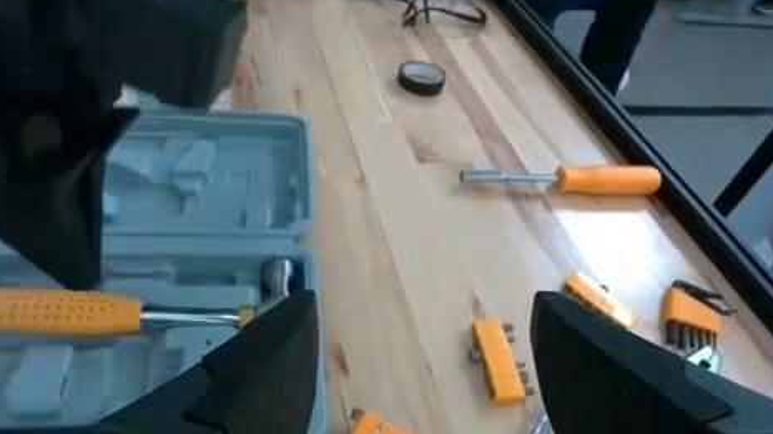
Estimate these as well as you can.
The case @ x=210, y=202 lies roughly 0.28 metres from the fingertips.
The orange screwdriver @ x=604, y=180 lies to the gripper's right.
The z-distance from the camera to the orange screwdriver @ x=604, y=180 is 0.43 metres.
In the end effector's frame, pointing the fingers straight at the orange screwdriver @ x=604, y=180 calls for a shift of 0.16 metres to the right and 0.06 metres down.
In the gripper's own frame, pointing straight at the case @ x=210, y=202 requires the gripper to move down.
